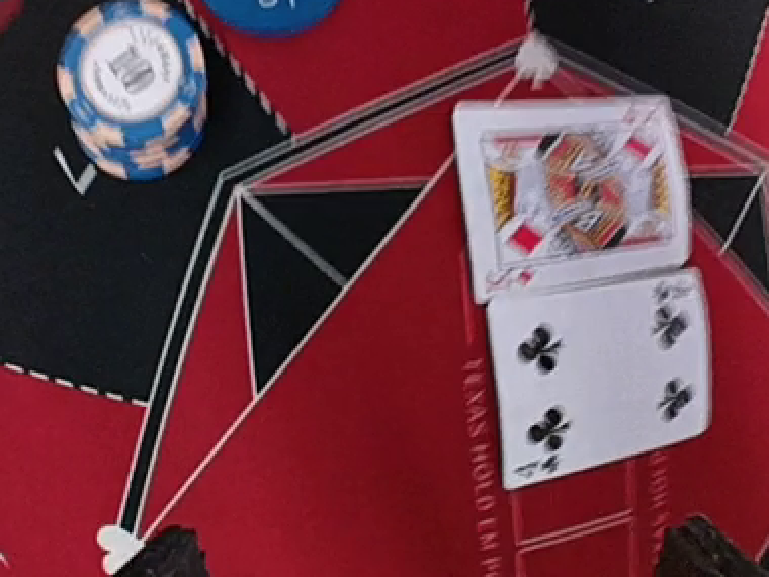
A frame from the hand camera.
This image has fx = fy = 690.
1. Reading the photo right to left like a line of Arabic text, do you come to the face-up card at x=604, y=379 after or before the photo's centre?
before
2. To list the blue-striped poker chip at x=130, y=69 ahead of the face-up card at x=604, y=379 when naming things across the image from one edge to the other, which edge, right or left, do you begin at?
left
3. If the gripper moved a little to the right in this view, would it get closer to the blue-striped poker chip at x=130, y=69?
no
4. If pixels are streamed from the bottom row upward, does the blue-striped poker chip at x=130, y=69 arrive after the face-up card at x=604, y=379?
yes
